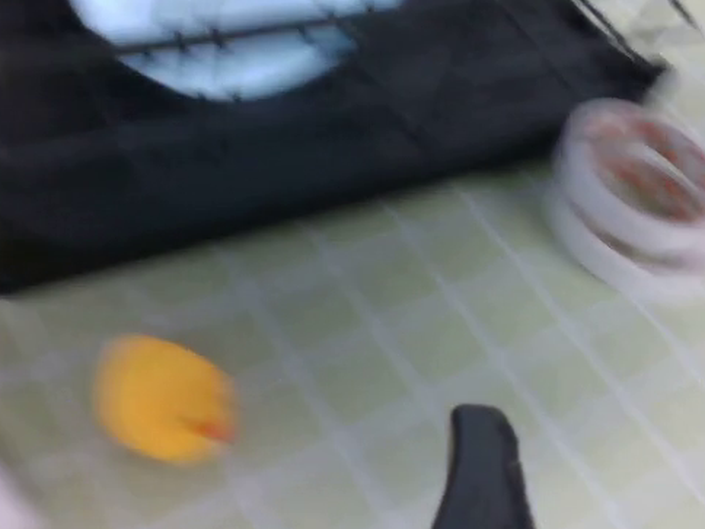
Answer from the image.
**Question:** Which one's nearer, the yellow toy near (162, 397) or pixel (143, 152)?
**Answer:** The yellow toy near (162, 397).

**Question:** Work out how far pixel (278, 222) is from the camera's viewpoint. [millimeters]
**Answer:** Approximately 433 mm.

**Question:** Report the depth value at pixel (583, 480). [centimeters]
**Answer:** Approximately 40.4 cm.

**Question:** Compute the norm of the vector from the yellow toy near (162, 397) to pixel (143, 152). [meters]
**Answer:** Approximately 0.131 m.

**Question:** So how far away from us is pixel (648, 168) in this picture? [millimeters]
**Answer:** Approximately 529 mm.

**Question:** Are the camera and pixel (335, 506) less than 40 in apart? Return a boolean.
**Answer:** True

